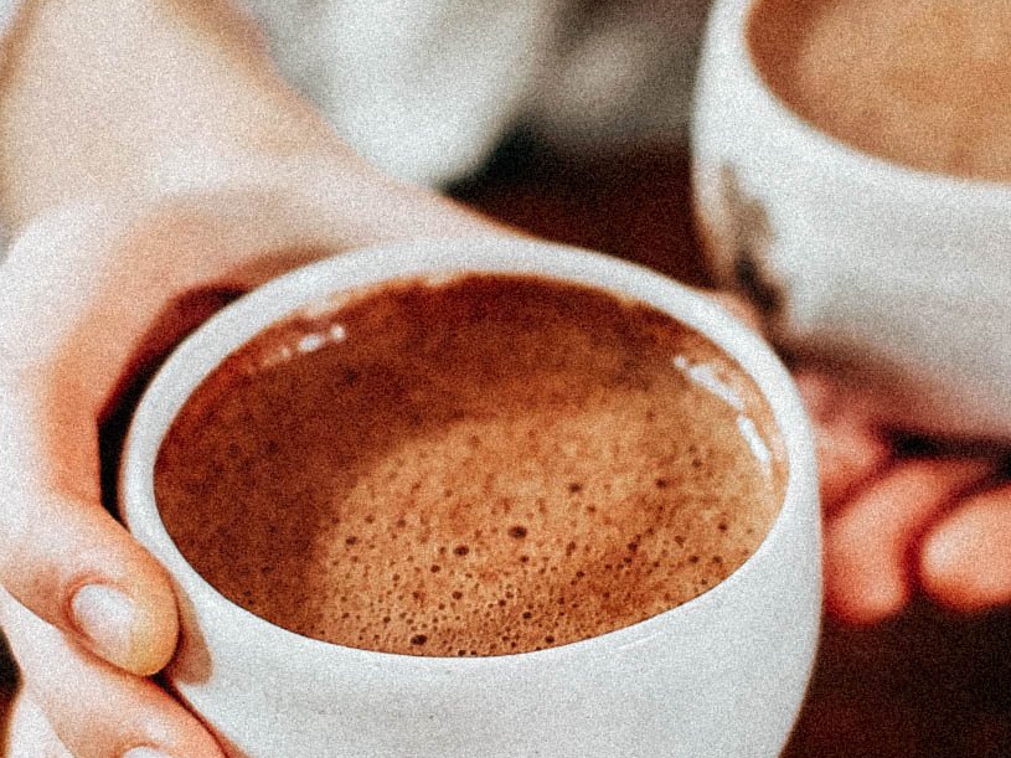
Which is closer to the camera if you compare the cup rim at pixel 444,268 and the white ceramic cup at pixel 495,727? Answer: white ceramic cup
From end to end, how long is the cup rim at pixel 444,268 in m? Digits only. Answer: 0.095
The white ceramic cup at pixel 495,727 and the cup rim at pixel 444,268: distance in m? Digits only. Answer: 0.092
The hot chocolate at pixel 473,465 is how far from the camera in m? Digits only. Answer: 0.407
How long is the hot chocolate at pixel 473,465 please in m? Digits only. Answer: 0.086
